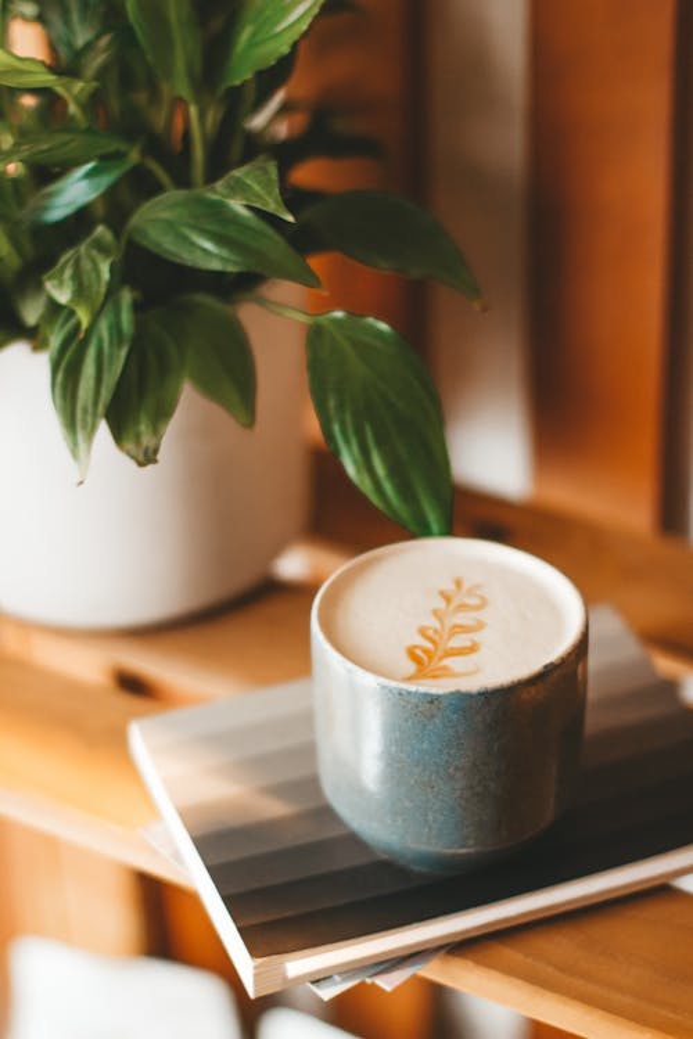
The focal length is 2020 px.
(1) Taking 0.9 m as the threshold, is the cappuccino foam at <449, 613> beyond it from the camera?
Solution: no
(2) How far is the blue speckled mug at <449, 698> from where the picture was taken? Answer in a sentence.
Solution: Relative to the camera, the blue speckled mug at <449, 698> sits at a depth of 0.601 m.
(3) Can you tell how far the large green leaf at <381, 417> is from the camera? Answer in a sentence.
Solution: The distance between the lens and the large green leaf at <381, 417> is 0.678 m.
(4) Give me the range from the camera to the mug base at <449, 855>. Answer in a sentence.
Solution: The camera sees the mug base at <449, 855> at a depth of 0.634 m.
(5) Which is further into the scene, the mug rim at <427, 690> or the spot at <234, 575>? Answer in a sentence.
Solution: Given the mug rim at <427, 690> and the spot at <234, 575>, the farther one from the lens is the spot at <234, 575>.
